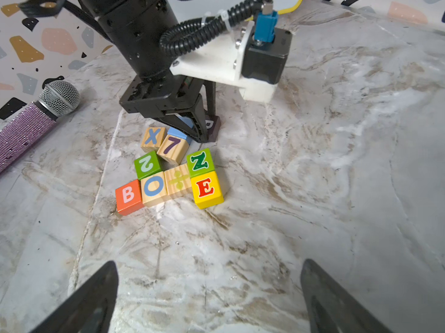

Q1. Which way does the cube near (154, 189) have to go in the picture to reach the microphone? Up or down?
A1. Up.

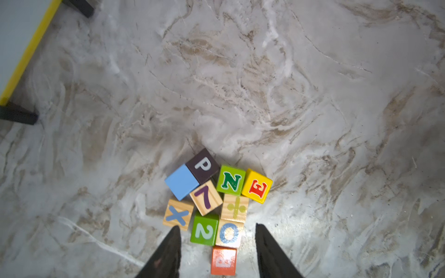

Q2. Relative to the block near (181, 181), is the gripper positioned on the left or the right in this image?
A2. Right.

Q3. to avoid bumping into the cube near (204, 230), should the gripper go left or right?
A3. Right.

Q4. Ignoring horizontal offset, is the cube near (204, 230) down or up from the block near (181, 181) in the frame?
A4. Down.

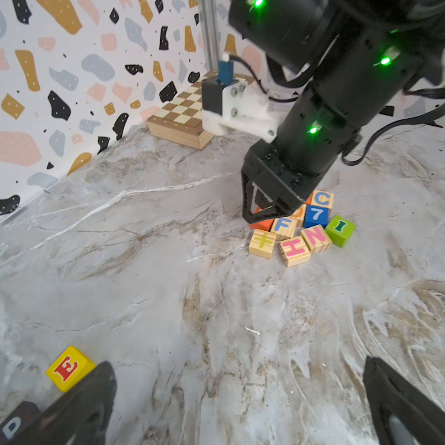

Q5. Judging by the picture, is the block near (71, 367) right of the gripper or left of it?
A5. Left.

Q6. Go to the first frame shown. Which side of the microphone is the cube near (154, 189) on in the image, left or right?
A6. Right.

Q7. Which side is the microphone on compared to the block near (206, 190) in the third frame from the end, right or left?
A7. Left.

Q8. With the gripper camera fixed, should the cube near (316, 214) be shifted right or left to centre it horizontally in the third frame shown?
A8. Left.

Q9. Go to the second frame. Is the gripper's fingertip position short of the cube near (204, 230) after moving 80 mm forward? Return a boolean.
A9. False

